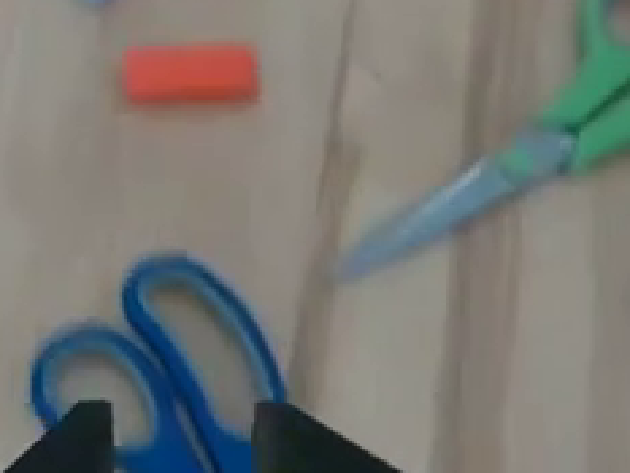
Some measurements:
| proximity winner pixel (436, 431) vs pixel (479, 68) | Pixel (436, 431). |
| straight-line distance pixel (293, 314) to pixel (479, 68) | 12.4 cm. |
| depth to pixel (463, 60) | 35.4 cm. |
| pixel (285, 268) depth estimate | 30.5 cm. |
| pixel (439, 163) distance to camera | 33.2 cm. |
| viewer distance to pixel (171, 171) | 31.4 cm. |
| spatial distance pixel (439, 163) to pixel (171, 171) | 9.5 cm. |
